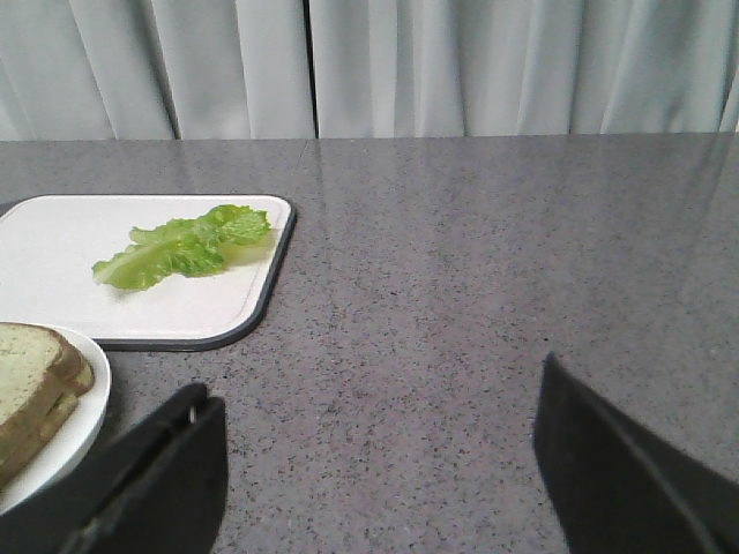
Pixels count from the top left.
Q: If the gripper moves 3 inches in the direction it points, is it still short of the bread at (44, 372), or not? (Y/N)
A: Y
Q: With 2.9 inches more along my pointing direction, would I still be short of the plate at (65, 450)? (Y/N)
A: Y
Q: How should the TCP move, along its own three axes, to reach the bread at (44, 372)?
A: 8.0 inches to the left; 4.6 inches down; 8.3 inches forward
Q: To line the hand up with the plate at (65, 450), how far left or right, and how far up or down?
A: 7.1 inches to the left; 5.9 inches down
